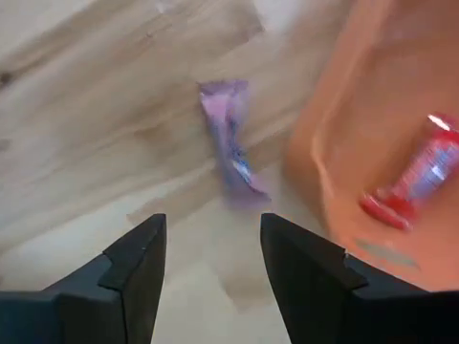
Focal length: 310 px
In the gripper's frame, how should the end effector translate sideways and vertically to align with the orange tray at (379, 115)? Move the gripper 0.084 m right and 0.031 m up.
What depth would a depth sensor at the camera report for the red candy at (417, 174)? Estimated at 0.151 m.
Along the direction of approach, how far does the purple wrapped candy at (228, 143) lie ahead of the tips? Close to 0.055 m.
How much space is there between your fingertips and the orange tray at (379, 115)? 0.106 m from the fingertips.
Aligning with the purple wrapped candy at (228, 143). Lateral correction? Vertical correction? Roughly 0.009 m right and 0.017 m up.
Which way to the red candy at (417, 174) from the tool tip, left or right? Hmm, right.
